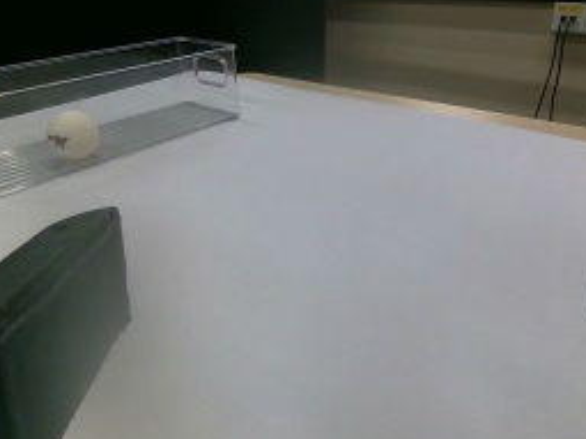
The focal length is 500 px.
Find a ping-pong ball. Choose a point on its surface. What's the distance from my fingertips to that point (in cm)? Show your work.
Where the fingertips would meet: pixel (353, 222), depth ≈ 11.2 cm
Ping-pong ball: pixel (72, 127), depth ≈ 38.5 cm
Forward = object depth − fingertip depth = 38.5 − 11.2 = 27.3 cm
Right of the fingertips ≈ -19.6 cm
Down from the fingertips ≈ -5.7 cm
Straight-line distance = √(forward² + right² + down²) = √(27.3² + (-19.6)² + (-5.7)²) = 34.1 cm
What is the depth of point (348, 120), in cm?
49.1
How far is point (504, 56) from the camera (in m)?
1.499
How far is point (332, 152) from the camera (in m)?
0.416
